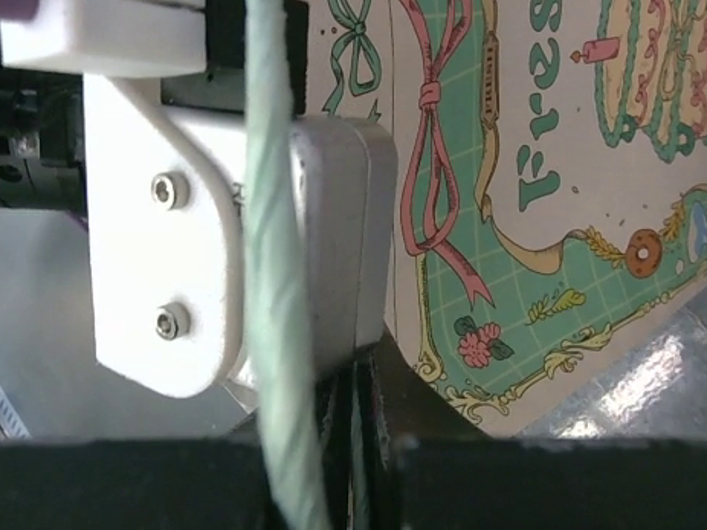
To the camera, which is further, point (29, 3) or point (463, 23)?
point (463, 23)

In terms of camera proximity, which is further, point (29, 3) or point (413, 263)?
point (413, 263)

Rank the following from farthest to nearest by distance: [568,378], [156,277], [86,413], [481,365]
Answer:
[86,413], [568,378], [481,365], [156,277]

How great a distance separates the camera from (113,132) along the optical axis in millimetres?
83

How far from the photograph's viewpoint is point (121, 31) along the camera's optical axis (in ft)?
0.215

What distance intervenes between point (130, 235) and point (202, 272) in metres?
0.013

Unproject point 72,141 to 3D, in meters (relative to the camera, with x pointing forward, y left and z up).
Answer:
(0.152, 0.072, 0.032)

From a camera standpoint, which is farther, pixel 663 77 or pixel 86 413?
pixel 86 413

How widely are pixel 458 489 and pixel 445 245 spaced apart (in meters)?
0.143

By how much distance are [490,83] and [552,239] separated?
0.059 meters

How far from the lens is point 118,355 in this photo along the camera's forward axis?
9.5cm

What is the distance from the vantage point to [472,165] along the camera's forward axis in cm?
17.4

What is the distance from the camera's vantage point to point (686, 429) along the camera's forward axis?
0.353m

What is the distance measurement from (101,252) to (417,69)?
96mm

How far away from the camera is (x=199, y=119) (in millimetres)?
79

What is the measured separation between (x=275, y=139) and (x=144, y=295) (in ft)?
0.112

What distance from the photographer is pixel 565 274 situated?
0.675ft

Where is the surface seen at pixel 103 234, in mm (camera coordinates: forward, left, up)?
(89, 37, 5)

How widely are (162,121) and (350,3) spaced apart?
6.9 cm

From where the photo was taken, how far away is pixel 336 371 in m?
0.104

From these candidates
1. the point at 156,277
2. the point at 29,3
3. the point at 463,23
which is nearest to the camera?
the point at 29,3

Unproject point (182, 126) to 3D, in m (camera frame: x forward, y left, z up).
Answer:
(0.079, 0.023, 0.019)

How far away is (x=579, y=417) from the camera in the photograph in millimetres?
386
